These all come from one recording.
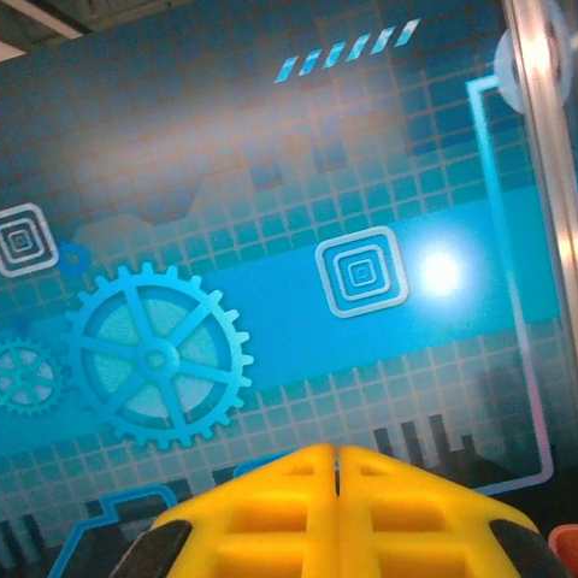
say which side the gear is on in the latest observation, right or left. left
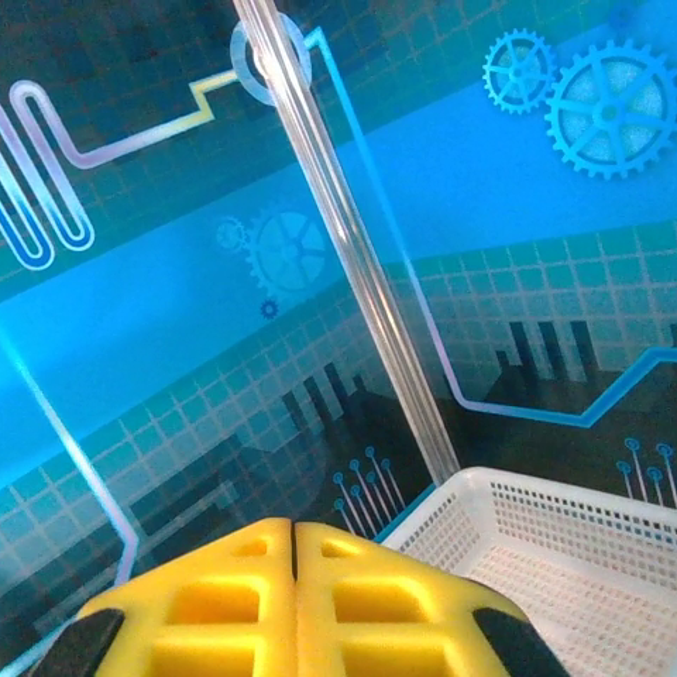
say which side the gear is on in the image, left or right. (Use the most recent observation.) right
